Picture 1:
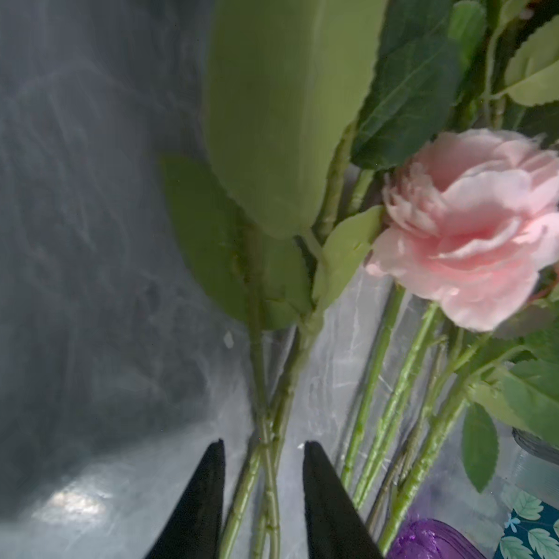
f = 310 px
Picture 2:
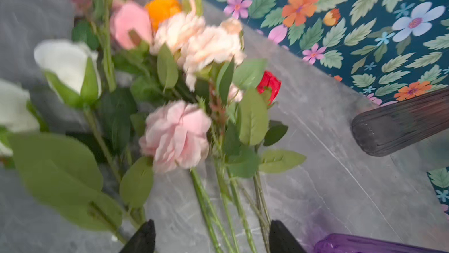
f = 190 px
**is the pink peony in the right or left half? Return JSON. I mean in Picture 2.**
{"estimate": "left"}

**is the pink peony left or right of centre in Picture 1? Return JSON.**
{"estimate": "right"}

